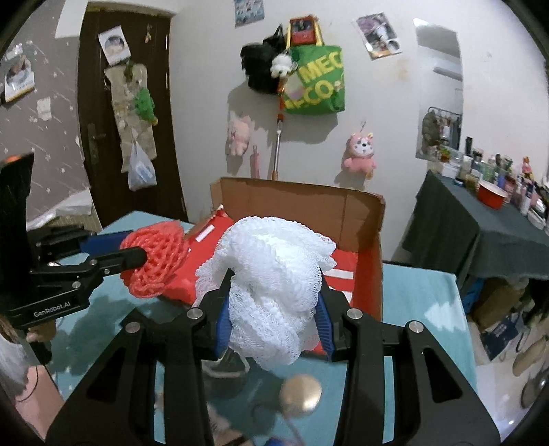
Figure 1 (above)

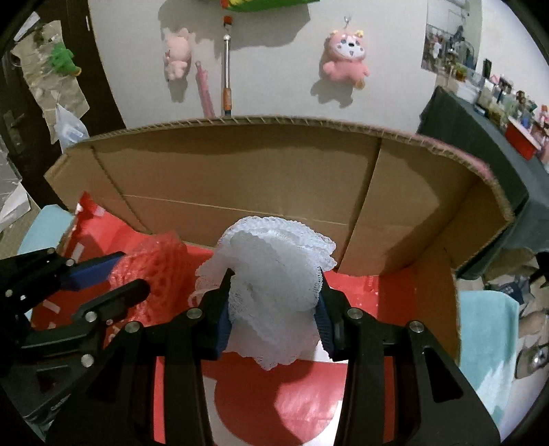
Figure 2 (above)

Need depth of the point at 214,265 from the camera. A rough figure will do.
120 millimetres
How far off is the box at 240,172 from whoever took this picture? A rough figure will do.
117 millimetres
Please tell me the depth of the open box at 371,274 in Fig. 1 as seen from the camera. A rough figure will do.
330 millimetres
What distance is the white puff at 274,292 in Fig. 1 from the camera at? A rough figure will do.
93 millimetres
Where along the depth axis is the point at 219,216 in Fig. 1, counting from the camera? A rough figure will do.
484 millimetres
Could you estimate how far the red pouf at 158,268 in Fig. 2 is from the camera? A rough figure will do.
144 millimetres
